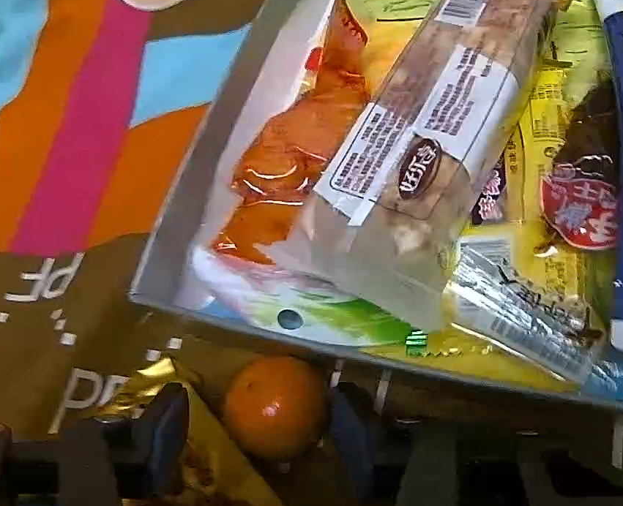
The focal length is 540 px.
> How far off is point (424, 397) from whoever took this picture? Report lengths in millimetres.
150mm
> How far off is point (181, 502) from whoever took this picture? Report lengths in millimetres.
146mm
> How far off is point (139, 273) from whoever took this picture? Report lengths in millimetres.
181mm
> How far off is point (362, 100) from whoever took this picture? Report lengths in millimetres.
192mm
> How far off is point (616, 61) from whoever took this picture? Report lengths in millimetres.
154mm
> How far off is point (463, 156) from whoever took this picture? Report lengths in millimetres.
137mm
